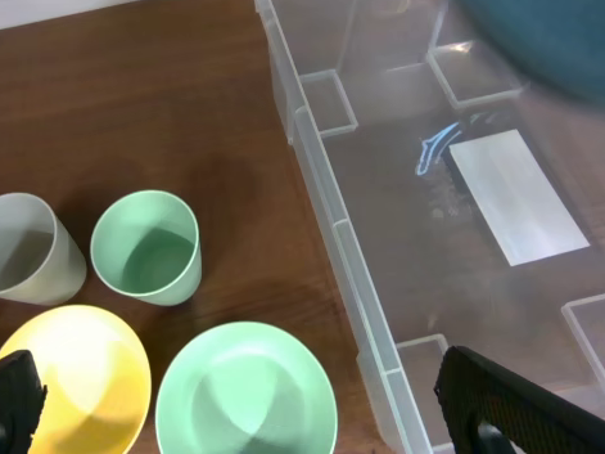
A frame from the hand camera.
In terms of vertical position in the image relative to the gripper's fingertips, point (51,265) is further up.
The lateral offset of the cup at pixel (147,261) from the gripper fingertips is 3.3 inches left.
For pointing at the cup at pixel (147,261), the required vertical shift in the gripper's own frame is down.
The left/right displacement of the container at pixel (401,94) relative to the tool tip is 6.4 inches right.
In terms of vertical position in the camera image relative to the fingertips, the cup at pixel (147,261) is further up.
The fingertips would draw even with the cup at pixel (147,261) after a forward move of 9.6 inches.
